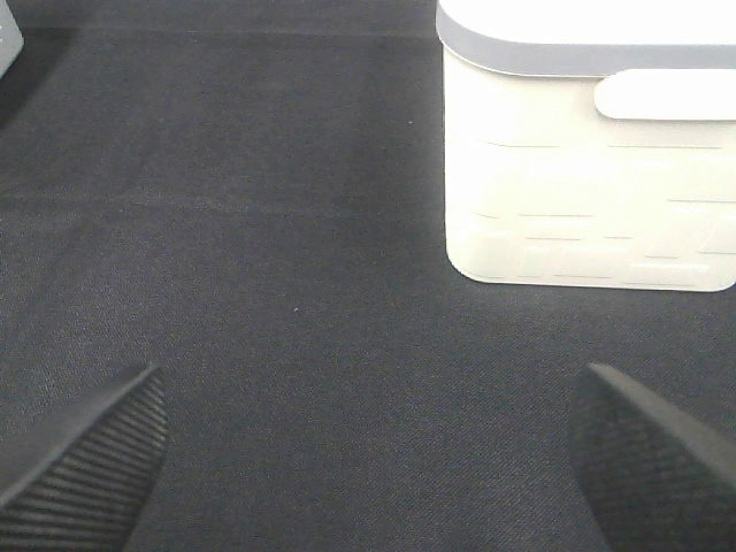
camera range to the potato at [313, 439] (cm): Not in this picture.
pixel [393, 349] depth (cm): 39.8
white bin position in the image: [587, 173]
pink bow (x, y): Not in the image.
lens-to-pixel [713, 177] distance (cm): 32.1
